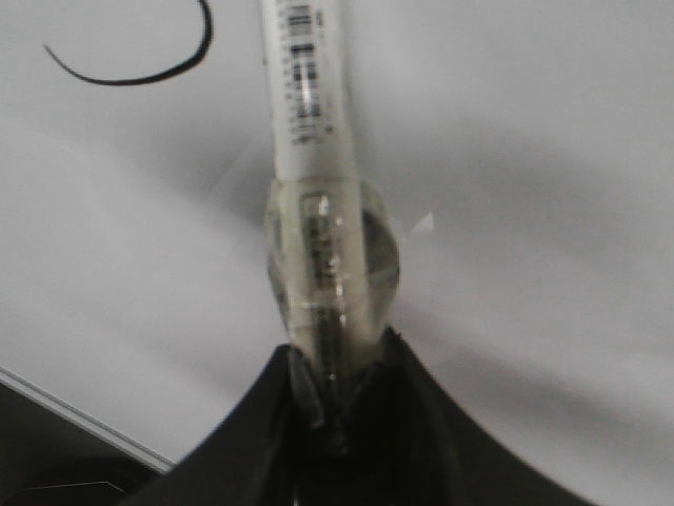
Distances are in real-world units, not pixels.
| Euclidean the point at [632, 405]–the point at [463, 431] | 9.7 centimetres |
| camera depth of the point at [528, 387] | 15.8 centimetres |
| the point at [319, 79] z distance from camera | 9.4 centimetres |
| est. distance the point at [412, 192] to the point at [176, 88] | 6.8 centimetres |
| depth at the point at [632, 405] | 14.5 centimetres |
